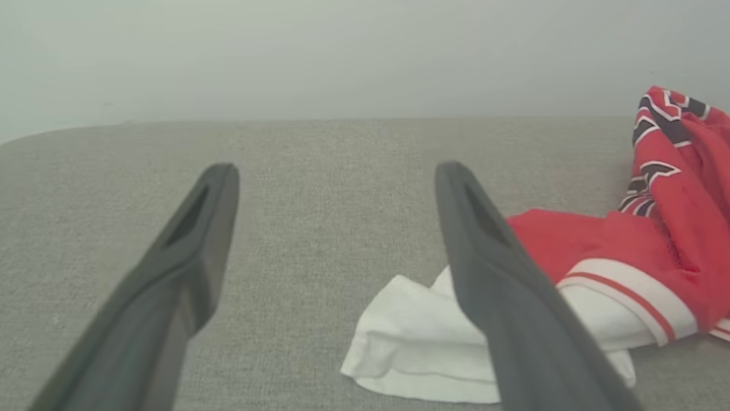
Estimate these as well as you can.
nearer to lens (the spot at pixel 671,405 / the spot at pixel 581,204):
spot at pixel 671,405
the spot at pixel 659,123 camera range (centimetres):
31.4
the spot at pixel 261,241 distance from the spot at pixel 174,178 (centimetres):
11.4
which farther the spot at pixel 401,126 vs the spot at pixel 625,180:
spot at pixel 401,126
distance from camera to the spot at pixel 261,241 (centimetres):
31.7
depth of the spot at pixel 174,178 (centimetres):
38.1
